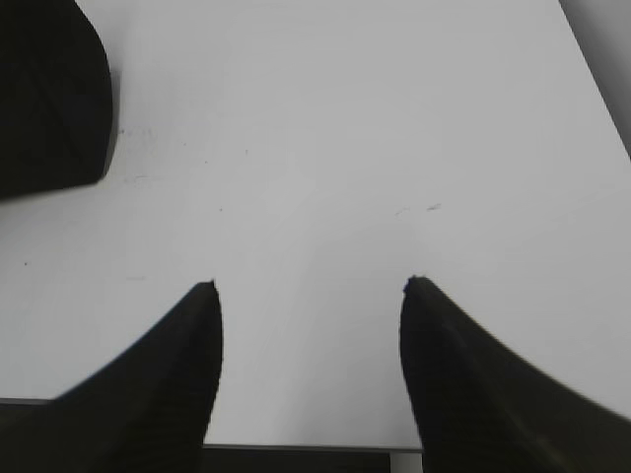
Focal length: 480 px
Which is closer to where the photo was taken from, the point at (220,353) or the point at (178,186)? Return JSON.
Answer: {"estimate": "point at (220,353)"}
Now determine: the point at (390,99) or the point at (531,248), which is farther from the camera? Return JSON.
Answer: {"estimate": "point at (390,99)"}
Which of the point at (571,218) and the point at (525,118) is the camera farther from? Return JSON.
Answer: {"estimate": "point at (525,118)"}
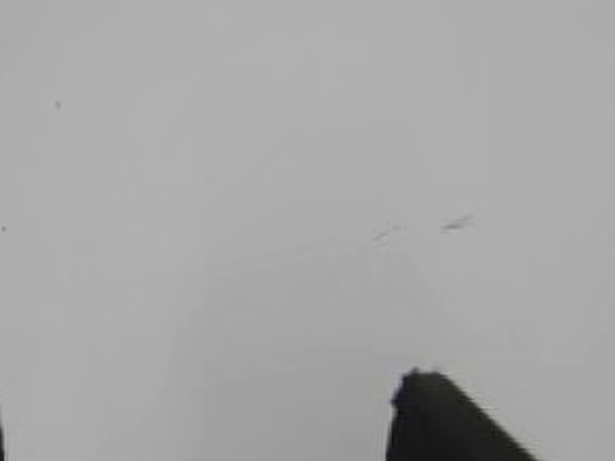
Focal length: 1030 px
Now determine: the point at (226,144) or the point at (304,405), which is farther from the camera? Return JSON.
Answer: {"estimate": "point at (226,144)"}
